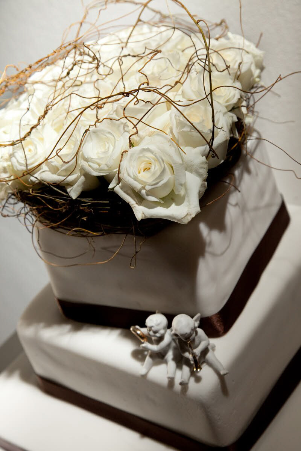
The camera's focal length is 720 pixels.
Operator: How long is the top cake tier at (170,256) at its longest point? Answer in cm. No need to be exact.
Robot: 21 centimetres
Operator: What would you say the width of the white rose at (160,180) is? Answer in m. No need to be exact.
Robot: 0.06 metres
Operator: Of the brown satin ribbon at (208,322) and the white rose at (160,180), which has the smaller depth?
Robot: the white rose
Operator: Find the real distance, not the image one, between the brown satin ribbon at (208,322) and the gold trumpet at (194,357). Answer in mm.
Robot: 40 millimetres
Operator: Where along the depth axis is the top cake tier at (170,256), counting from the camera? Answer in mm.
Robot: 585 millimetres
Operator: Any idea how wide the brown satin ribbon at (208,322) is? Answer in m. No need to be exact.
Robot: 0.02 metres
